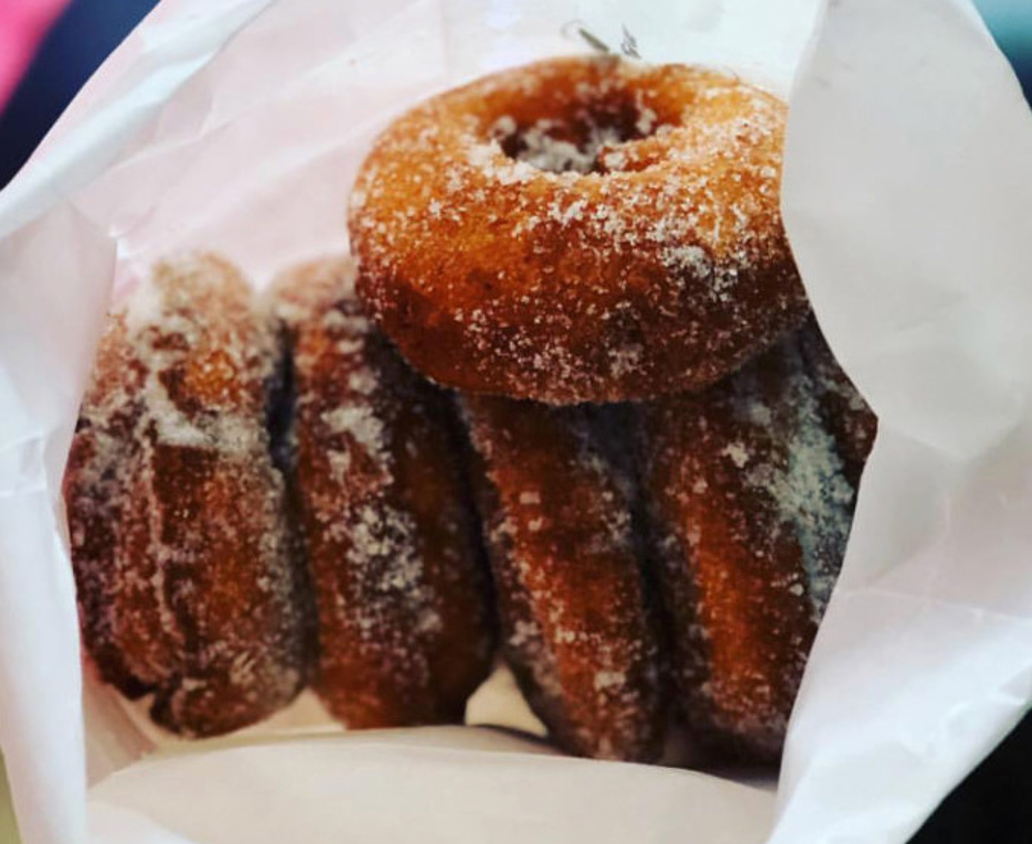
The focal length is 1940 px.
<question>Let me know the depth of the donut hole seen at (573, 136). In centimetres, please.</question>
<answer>34.2 cm</answer>
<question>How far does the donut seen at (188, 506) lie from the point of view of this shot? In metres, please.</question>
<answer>0.325 m</answer>
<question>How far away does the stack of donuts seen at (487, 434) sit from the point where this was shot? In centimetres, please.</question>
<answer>33.3 cm</answer>
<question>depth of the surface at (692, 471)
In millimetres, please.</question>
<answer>323 mm</answer>
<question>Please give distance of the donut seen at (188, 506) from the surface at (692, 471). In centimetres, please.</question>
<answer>8.5 cm</answer>
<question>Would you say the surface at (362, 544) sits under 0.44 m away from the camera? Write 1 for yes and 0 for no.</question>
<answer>1</answer>
